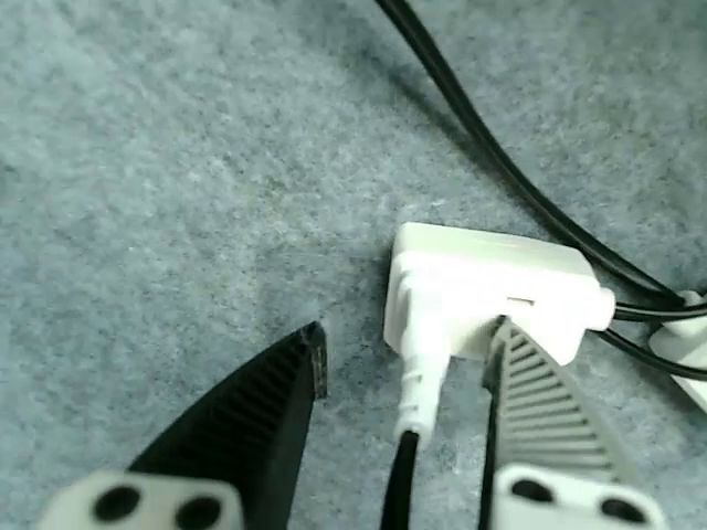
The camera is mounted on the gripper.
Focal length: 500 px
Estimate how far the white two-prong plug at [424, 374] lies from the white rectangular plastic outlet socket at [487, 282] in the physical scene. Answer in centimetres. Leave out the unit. 2.9
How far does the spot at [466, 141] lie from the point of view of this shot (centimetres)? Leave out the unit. 11.7
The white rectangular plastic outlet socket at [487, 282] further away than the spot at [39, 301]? no
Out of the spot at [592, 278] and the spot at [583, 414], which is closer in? spot at [583, 414]
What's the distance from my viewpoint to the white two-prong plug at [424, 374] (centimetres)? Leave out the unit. 10.8
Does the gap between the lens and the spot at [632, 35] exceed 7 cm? yes
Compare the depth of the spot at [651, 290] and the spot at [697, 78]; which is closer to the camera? spot at [697, 78]
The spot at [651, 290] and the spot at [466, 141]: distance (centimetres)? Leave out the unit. 6.6
